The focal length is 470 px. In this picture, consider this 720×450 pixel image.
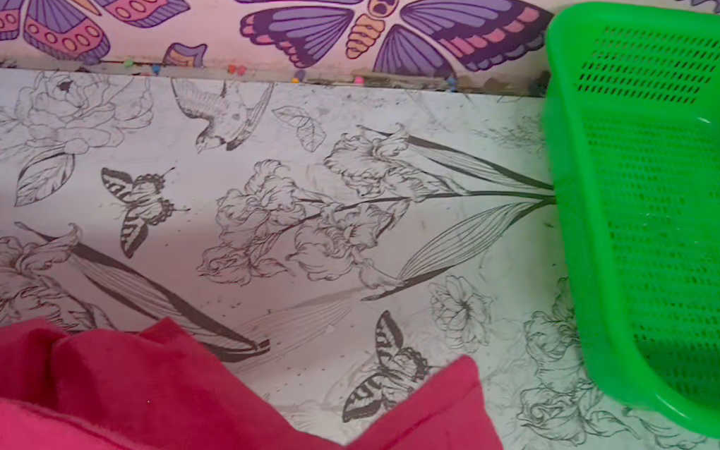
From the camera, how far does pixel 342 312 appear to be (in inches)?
15.91

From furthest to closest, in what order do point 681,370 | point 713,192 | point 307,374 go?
1. point 713,192
2. point 681,370
3. point 307,374

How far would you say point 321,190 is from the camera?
1.508 ft

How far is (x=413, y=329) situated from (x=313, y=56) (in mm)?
311

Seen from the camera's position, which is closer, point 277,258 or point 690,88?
point 277,258

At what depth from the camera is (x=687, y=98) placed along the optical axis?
1.808 feet

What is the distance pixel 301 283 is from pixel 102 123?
26.0 centimetres

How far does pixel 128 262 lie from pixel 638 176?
0.501 metres

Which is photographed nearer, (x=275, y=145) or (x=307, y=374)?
(x=307, y=374)

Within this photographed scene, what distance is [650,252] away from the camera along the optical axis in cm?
47.0

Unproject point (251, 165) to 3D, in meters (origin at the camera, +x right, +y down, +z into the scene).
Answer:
(-0.110, -0.055, 0.461)

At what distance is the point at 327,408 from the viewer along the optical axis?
365 mm

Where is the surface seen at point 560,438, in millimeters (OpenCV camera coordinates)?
(151, 153, 381)

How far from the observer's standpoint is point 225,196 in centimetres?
44.1

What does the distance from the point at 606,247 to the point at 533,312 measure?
0.100 m

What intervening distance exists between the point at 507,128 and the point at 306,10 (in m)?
0.243

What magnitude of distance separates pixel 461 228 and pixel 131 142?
1.089ft

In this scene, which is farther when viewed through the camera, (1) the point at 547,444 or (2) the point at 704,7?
(2) the point at 704,7

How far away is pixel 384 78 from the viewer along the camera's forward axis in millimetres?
562

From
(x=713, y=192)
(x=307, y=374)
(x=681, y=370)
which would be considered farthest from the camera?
(x=713, y=192)

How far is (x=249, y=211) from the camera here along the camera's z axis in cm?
43.7

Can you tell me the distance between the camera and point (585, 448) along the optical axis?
381 millimetres

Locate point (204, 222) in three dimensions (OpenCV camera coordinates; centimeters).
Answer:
(-14.5, -0.2, 42.5)
